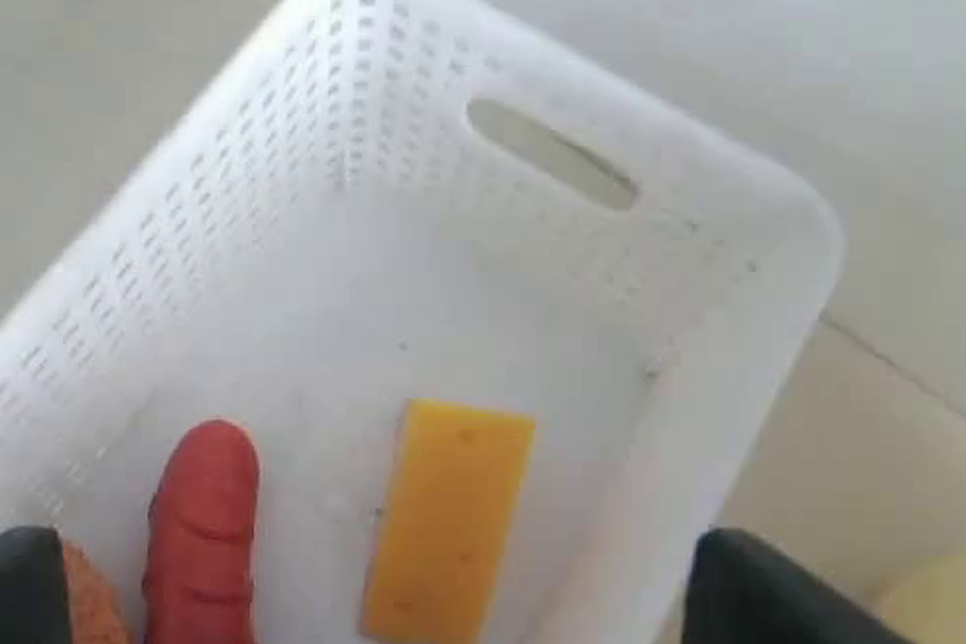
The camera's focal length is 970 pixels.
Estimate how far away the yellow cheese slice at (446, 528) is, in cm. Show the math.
Actual span ≈ 3.1 cm
Opposite edges: (385, 513), (503, 542)
Apparent span = √((503 − 385)² + (542 − 513)²) = 122 px
Distance from the camera = focal length × actual span / apparent span = 970 × 3.1 / 122 = 24.6 cm
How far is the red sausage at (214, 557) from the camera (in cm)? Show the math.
Actual span ≈ 2.7 cm
Opposite edges: (148, 557), (252, 557)
Apparent span = 252 − 148 = 104 px
Distance from the camera = focal length × actual span / apparent span = 970 × 2.7 / 104 = 25.2 cm
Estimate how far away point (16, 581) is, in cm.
10.2
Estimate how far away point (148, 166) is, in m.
0.216
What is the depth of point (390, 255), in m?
0.310
